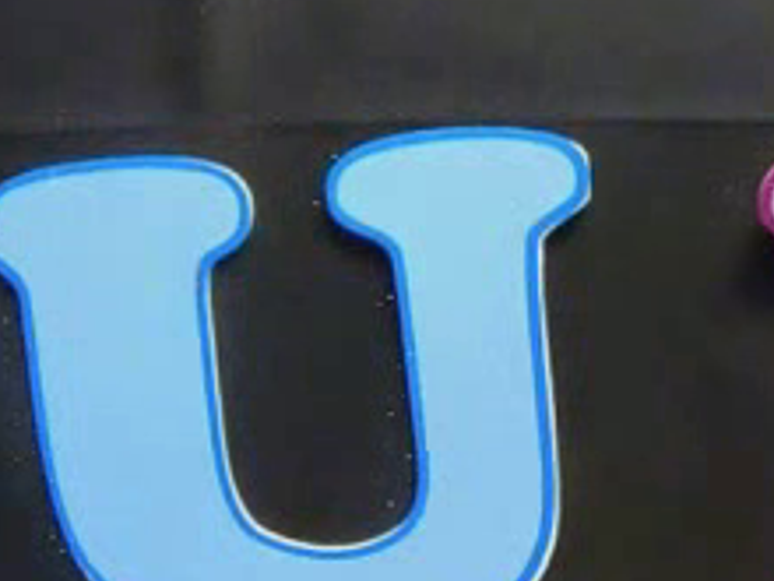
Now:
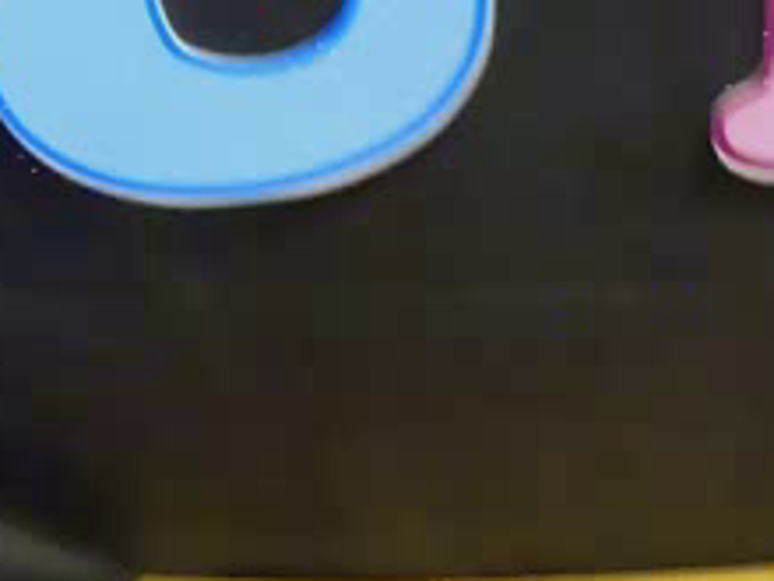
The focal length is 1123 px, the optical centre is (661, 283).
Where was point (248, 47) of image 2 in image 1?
[322, 535]
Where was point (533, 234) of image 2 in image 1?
out of view
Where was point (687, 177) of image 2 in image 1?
out of view
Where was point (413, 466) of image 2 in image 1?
out of view
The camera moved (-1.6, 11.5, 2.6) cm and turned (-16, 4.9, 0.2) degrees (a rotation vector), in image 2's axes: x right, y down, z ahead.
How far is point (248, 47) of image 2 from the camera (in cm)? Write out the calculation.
Match in image 1: (322, 535)
Lens distortion: too large to triangulate
Depth by eye ≈ 49.4 cm
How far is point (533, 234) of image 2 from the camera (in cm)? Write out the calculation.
Match in image 1: out of view, so can't triangulate
Depth by eye ≈ 57.1 cm
